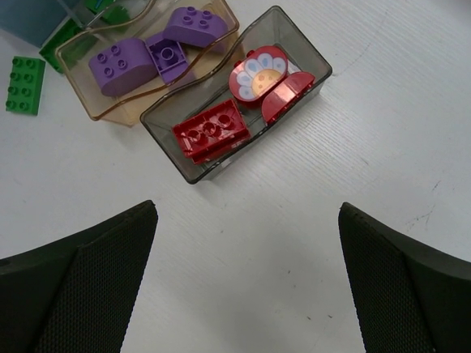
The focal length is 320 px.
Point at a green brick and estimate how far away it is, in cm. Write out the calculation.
Pixel: (24, 91)
Edges: (21, 113), (29, 58)
Apparent size = sqrt((29 - 21)**2 + (113 - 58)**2) = 56 px
Physical size ~ 6.4 cm
Distance from the camera = focal length * physical size / apparent size = 320 * 6.4 / 56 = 36.6 cm
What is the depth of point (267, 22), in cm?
28.4
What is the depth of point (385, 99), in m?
0.330
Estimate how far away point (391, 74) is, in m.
0.330
